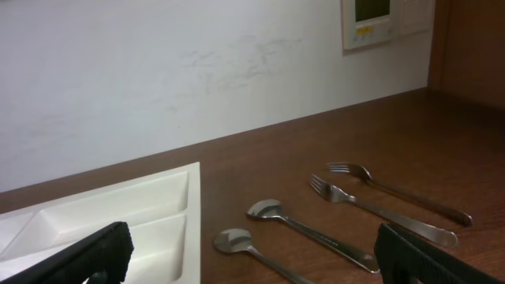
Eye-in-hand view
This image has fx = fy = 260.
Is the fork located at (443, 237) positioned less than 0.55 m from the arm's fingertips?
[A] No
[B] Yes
[B] Yes

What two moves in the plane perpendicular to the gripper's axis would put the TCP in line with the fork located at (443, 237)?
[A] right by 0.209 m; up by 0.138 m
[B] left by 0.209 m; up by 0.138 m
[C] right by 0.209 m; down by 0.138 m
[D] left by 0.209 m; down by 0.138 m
[C] right by 0.209 m; down by 0.138 m

